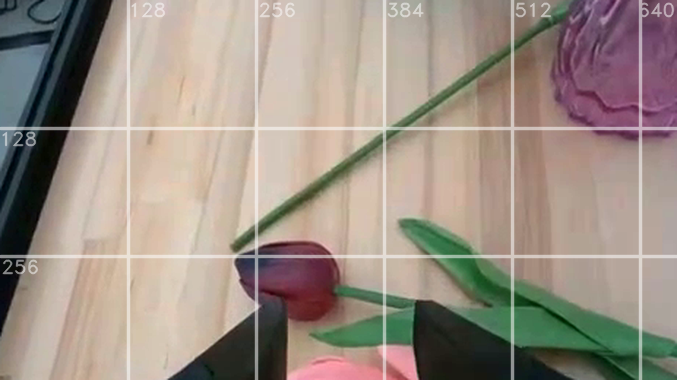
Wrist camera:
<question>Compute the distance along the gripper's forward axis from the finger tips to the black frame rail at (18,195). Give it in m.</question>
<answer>Around 0.164 meters.</answer>
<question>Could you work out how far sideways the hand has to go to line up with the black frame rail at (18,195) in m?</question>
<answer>Left: 0.180 meters.</answer>
